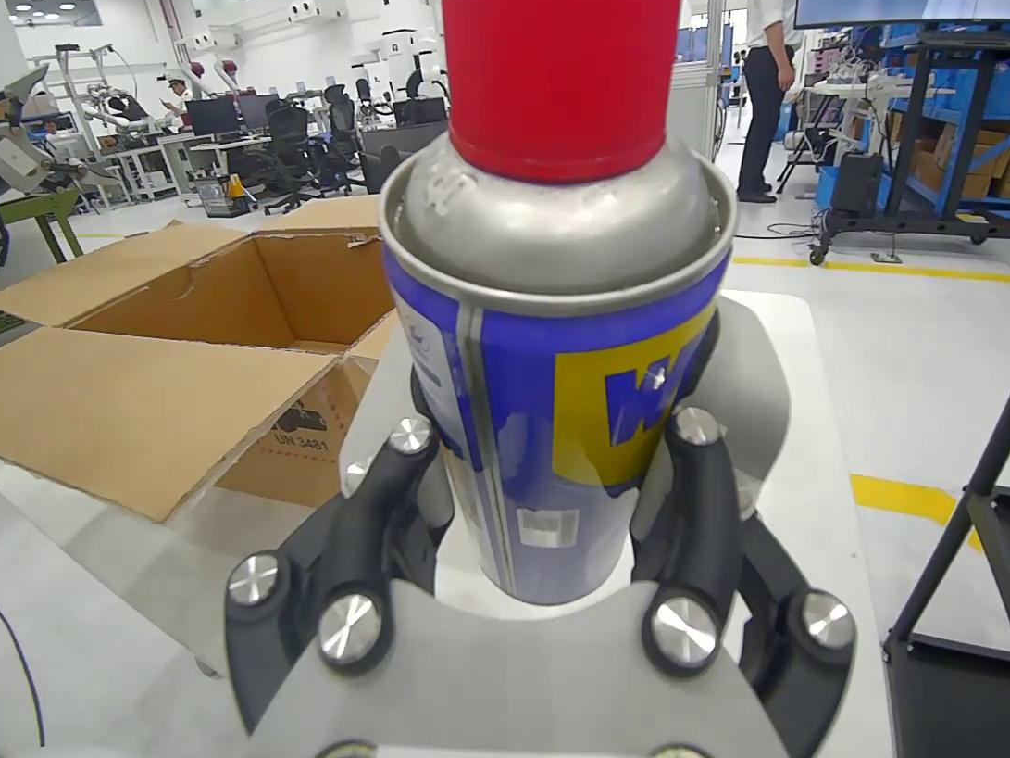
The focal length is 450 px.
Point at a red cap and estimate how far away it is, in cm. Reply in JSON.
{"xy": [562, 18], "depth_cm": 5.3}
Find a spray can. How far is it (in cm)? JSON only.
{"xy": [557, 246], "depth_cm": 6.5}
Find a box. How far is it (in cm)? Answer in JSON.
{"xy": [187, 358], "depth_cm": 27.5}
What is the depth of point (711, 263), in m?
0.068
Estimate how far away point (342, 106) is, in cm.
417.0
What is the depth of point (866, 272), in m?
2.019
